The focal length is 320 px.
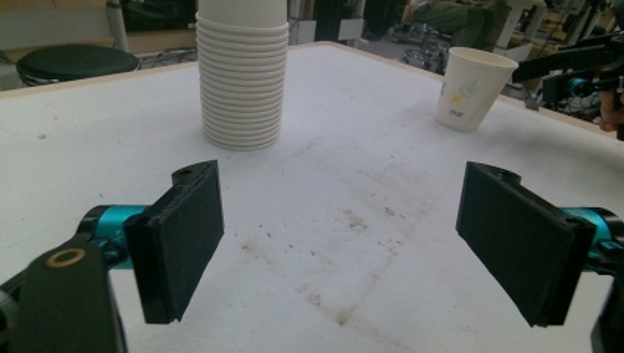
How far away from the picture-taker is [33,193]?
0.205 metres

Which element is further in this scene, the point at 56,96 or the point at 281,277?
the point at 56,96

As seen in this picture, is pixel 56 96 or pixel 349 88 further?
pixel 349 88

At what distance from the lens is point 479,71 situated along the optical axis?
331 millimetres

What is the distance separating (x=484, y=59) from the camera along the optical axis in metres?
0.365

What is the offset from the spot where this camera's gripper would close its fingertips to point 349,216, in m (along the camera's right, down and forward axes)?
(0.017, 0.021, 0.113)

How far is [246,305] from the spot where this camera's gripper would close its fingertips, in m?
0.087

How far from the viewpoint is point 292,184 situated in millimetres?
249

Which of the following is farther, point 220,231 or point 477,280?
point 477,280

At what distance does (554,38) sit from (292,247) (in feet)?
11.318

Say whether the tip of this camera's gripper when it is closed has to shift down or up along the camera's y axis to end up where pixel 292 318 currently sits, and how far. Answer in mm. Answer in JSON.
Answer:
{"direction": "down", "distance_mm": 64}

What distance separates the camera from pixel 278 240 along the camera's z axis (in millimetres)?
200

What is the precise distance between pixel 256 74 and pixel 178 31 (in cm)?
262.2

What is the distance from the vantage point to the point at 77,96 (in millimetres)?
323

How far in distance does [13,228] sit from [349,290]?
19.3 cm

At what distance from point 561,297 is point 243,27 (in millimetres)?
228

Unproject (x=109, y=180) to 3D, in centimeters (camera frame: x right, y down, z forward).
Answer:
(-14.4, 0.3, 22.5)

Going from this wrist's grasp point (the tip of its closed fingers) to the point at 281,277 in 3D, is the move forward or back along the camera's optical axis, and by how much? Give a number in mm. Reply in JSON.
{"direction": "forward", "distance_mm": 64}

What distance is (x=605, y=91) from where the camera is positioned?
0.326 metres

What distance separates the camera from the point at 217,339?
5.74 inches

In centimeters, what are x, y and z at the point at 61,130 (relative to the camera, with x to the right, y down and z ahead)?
(-21.4, -3.9, 26.9)

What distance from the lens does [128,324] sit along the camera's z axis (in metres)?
0.146

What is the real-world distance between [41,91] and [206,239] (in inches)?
13.82

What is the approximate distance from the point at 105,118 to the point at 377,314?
0.290 metres

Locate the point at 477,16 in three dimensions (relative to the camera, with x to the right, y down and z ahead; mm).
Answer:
(1287, -1242, 2469)

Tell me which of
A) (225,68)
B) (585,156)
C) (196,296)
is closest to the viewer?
(196,296)

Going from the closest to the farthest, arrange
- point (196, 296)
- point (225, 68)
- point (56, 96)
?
point (196, 296)
point (225, 68)
point (56, 96)
